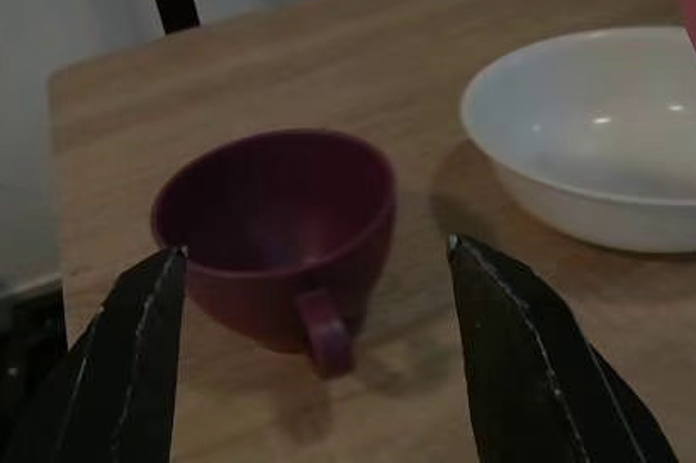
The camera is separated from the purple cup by 0.306 metres.
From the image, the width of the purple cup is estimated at 0.096 metres.
